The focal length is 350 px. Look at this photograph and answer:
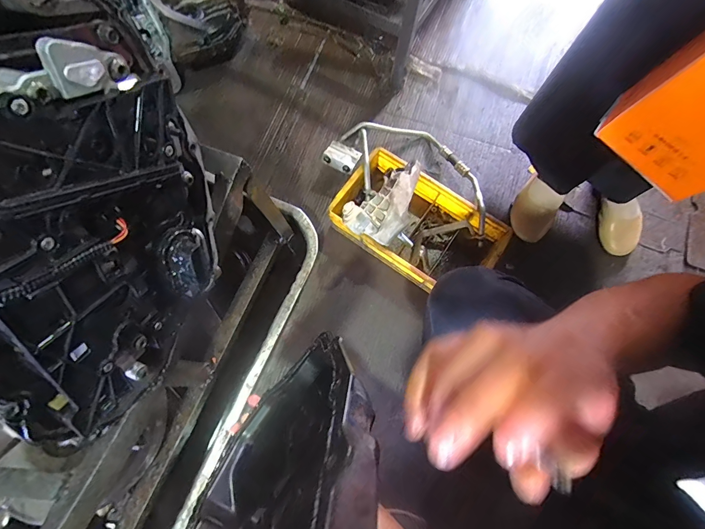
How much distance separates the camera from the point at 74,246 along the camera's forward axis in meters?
0.224

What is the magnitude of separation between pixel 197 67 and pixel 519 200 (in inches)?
35.23

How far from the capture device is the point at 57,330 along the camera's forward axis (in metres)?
0.230

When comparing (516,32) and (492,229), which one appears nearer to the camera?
(492,229)

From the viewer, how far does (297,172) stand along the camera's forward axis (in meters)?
0.863

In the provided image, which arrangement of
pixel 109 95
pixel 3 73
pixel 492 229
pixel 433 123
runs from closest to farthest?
pixel 3 73 → pixel 109 95 → pixel 492 229 → pixel 433 123

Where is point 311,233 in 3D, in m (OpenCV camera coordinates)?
(-0.081, -0.062, 0.704)

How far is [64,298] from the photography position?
0.745 ft

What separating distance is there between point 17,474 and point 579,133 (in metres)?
0.974

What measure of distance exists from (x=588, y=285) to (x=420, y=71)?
2.223 feet

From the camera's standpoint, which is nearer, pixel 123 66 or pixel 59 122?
pixel 59 122

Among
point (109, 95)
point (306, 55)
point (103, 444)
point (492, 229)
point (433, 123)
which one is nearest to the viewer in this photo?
point (109, 95)

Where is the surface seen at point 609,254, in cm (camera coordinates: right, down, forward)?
(58.1, -2.2, 79.8)

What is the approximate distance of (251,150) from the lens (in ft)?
2.921

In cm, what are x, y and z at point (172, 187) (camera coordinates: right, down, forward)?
(-15.7, -6.6, 30.7)

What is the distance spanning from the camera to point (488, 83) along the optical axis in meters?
0.914

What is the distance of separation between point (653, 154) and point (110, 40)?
57.5 centimetres

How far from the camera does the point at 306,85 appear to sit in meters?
0.952

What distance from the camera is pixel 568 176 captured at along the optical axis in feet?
2.469

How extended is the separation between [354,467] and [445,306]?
0.835 feet

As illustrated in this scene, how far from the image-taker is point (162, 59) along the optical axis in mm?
891

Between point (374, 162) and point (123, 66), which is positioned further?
point (374, 162)

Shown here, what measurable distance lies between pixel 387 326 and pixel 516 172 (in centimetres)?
48.8
